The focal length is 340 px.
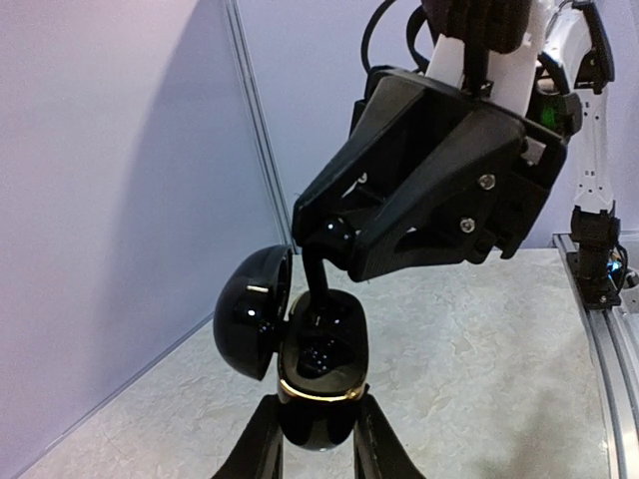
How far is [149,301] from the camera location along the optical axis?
612mm

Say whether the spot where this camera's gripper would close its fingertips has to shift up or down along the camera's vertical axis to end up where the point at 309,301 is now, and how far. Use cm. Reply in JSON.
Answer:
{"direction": "up", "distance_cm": 3.3}

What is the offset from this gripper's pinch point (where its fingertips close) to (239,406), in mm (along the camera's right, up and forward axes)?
(-110, -191, 340)

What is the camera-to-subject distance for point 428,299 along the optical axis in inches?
22.99

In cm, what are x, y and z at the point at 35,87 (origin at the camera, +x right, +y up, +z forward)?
(-47.7, 25.0, 40.2)

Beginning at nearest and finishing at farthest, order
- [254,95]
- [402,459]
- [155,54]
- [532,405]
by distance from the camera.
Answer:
[402,459], [532,405], [155,54], [254,95]

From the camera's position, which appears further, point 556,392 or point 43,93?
point 43,93

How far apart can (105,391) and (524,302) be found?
76.0cm

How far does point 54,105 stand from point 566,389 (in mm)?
871

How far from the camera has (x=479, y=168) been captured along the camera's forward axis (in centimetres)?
10.1

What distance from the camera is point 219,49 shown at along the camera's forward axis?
79.5cm

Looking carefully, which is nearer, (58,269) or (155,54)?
(58,269)

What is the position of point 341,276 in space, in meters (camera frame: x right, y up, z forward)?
(0.056, -0.094, 0.759)

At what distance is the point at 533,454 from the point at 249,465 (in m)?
0.350

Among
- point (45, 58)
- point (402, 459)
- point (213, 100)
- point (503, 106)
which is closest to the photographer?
point (402, 459)

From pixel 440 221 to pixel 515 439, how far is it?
12.28 inches

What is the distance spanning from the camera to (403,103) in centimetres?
12.0

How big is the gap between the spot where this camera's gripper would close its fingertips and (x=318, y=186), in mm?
67

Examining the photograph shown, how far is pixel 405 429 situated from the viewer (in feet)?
1.109

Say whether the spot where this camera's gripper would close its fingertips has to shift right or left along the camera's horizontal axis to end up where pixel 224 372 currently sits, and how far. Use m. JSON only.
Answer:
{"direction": "left", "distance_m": 0.153}

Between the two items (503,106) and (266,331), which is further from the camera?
(503,106)

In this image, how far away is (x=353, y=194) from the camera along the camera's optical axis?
14.4 cm

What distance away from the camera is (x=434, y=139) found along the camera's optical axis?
0.135 meters

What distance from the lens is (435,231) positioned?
0.132 m

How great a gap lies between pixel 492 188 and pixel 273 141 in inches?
34.78

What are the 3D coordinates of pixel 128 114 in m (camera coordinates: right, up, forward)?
(-0.375, 0.240, 0.577)

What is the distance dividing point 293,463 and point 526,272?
1.737 ft
